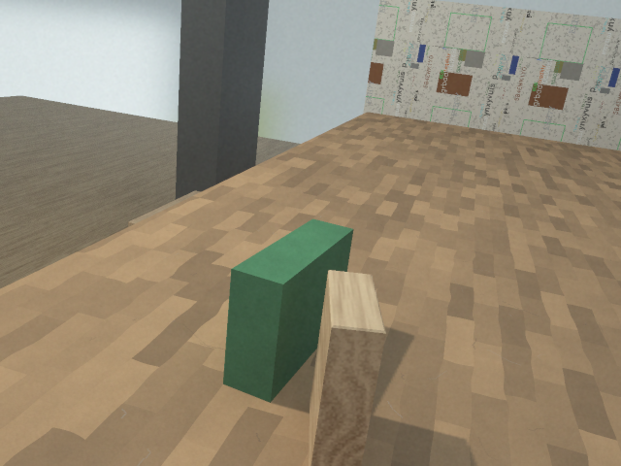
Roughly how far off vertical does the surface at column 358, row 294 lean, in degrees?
90°.

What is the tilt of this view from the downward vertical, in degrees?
70°.

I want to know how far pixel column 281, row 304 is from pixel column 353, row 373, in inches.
2.6 inches.

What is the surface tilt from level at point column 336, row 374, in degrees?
90°.

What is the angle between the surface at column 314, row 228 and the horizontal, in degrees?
0°.

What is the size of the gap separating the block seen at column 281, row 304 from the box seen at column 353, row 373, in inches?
0.8 inches.

